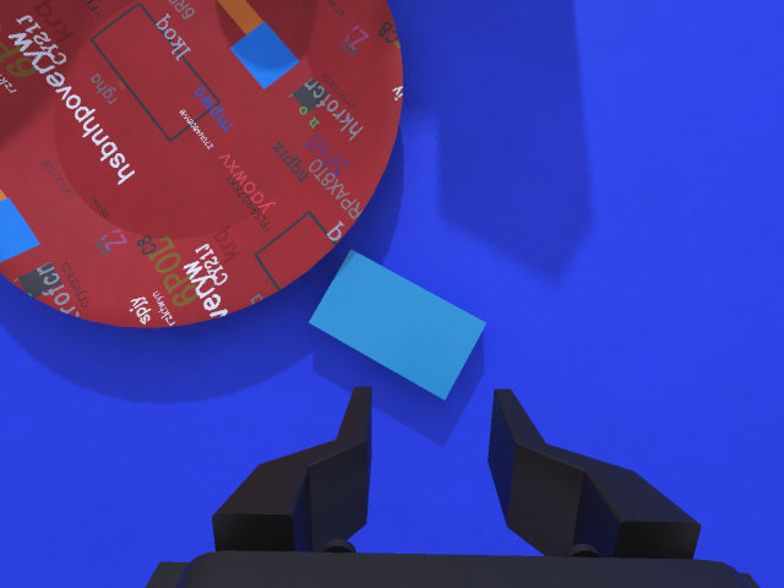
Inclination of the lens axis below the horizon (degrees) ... 82
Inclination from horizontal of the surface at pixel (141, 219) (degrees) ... 0
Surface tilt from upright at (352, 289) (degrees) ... 90
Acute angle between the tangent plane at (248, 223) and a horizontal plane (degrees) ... 22
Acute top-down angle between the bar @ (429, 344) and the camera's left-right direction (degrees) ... 29
